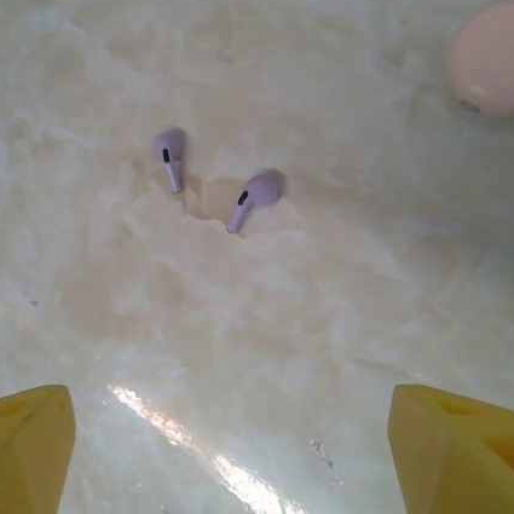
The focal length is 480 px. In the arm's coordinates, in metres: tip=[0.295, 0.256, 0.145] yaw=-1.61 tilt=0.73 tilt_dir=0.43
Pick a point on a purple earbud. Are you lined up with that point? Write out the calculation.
Purple earbud: pixel (265, 186)
Where the gripper would land if lowered vertically: (338, 357)
Error right in the picture: about -0.030 m
Error up in the picture: about 0.080 m
Picture right, in the arm's axes = (cos(yaw), sin(yaw)) = (cos(-1.61), sin(-1.61)) = (-0.039, -0.999)
Picture up, in the arm's axes = (-sin(yaw), cos(yaw)) = (0.999, -0.039)
Move = error right * picture right + error up * picture up = -0.030 * (-0.039, -0.999) + 0.080 * (0.999, -0.039) = (0.081, 0.027) m
Target = tip + move = (0.295, 0.256) + (0.081, 0.027) = (0.376, 0.283) m
Length of the move = sqrt(0.081^2 + 0.027^2) = 0.085 m
Lined up (within 0.02 m)? 0.085 >= 0.02, so no
